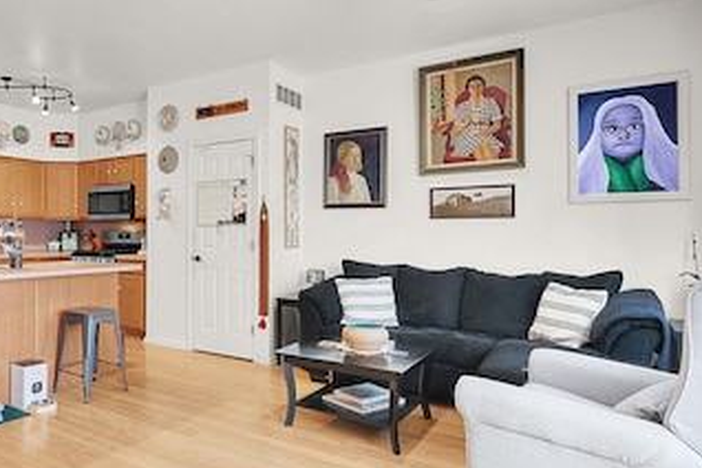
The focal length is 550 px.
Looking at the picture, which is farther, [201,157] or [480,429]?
[201,157]

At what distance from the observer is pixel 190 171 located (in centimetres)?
520

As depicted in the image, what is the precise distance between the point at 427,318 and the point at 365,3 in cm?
234

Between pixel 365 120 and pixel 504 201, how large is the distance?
139 centimetres

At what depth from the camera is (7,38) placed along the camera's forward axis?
374cm

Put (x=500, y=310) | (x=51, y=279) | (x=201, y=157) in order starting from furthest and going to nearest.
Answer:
1. (x=201, y=157)
2. (x=500, y=310)
3. (x=51, y=279)

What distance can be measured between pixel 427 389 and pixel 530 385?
1.48m

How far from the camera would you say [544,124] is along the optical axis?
451 cm

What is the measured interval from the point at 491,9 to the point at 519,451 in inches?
119

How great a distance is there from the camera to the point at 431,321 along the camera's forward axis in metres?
4.45

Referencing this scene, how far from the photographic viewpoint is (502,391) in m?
2.07

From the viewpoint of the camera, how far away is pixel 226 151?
16.6 feet

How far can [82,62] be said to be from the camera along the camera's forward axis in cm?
446

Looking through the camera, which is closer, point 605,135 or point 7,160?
point 605,135

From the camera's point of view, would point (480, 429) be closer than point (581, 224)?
Yes

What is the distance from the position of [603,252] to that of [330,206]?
2166 millimetres

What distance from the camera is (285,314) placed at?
4.81 metres

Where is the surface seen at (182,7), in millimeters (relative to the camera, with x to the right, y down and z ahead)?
(-1153, -1515, 3543)

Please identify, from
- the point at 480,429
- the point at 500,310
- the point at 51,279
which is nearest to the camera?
the point at 480,429

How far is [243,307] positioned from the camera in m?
4.94

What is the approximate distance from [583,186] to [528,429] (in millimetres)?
2765

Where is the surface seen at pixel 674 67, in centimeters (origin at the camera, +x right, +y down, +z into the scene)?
(203, -109, 419)

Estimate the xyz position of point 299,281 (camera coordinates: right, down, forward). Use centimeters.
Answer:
(-55, 46, 528)
